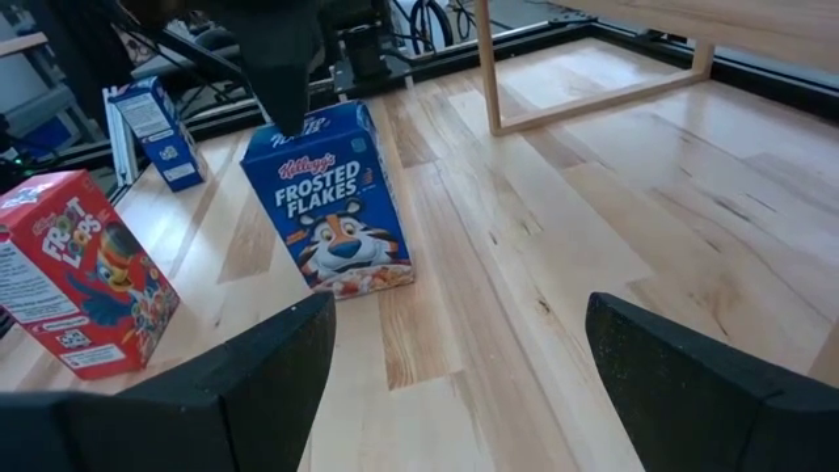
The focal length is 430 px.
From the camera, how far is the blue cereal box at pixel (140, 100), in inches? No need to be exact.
Approximately 19 inches.
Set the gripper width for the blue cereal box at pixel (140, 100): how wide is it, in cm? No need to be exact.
Approximately 5 centimeters.
